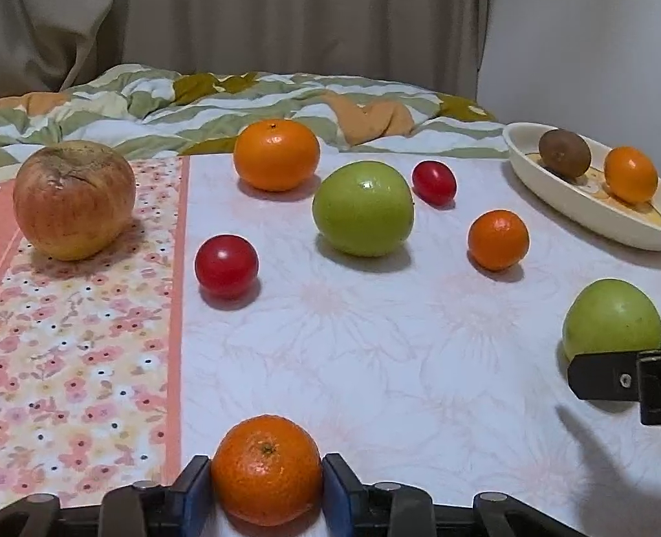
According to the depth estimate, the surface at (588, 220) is 33.0 centimetres from the camera.
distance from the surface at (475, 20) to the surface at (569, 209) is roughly 127.1 centimetres
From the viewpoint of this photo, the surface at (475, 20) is 133.1 centimetres away.
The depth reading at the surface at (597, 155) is 45.4 centimetres.
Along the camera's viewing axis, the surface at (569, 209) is 33.7 centimetres out.
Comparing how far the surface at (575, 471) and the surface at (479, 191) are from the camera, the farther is the surface at (479, 191).
